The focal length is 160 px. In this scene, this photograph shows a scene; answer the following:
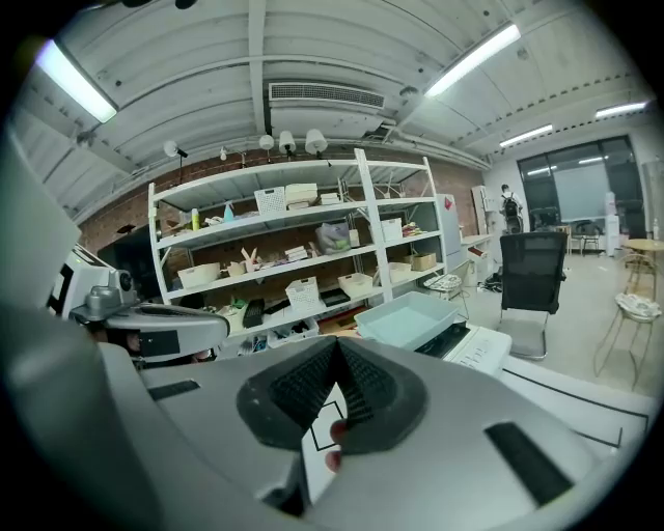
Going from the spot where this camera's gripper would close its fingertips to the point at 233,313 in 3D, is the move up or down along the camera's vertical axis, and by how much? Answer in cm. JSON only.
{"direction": "down", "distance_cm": 37.0}

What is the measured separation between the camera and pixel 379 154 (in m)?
2.229

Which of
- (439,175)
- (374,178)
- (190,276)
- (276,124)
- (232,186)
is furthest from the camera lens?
(439,175)

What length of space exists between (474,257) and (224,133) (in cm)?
426.5

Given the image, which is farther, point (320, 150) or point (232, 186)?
point (320, 150)

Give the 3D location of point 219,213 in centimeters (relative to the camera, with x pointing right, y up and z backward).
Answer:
(-139.8, 57.7, -157.2)

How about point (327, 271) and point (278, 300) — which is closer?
point (278, 300)

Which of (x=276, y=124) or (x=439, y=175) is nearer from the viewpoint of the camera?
(x=276, y=124)

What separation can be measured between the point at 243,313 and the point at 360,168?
1.719m

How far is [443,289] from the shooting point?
4.603ft

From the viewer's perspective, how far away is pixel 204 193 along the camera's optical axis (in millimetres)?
1160

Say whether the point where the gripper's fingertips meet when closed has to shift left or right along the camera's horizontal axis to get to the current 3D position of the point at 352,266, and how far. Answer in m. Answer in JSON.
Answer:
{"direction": "right", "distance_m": 0.218}

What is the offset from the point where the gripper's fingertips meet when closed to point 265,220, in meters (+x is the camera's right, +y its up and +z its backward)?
(-0.568, 0.383, -1.066)

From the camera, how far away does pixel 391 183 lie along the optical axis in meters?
2.209

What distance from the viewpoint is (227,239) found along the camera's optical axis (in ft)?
5.266

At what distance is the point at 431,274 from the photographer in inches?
83.20

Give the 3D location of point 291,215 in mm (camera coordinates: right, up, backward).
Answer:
(-372, 378, -1222)

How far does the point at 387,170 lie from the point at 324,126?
0.973m

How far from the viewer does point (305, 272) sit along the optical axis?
76.70 inches

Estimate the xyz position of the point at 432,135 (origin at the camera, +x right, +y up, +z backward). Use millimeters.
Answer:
(1898, 2517, -2330)

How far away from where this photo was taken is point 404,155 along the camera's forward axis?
239.1 centimetres

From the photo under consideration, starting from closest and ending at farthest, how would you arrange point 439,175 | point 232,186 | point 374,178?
point 232,186 → point 374,178 → point 439,175

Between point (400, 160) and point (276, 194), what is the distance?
2346mm

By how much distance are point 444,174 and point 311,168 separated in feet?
10.213

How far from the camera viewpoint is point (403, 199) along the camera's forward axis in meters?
1.579

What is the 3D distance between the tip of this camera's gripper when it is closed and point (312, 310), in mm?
1280

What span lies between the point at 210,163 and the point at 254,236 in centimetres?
119.4
